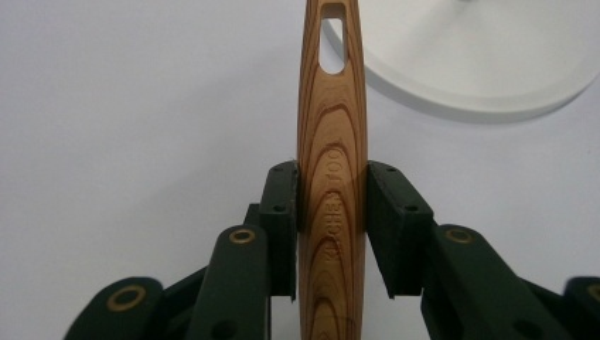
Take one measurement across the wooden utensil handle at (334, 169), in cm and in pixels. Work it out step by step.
Real span ≈ 2.1 cm
Endpoints: (300, 169), (365, 169)
Span in the image = 365 - 300 = 65 px
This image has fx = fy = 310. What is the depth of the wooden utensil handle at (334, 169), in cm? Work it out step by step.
Depth = focal length · real span / span in the image = 310 · 2.1 / 65 = 10.0 cm
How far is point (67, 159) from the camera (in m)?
0.181
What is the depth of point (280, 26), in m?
0.222
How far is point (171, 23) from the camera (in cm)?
22.2
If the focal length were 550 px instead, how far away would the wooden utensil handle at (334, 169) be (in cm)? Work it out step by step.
Depth = focal length · real span / span in the image = 550 · 2.1 / 65 = 17.8 cm
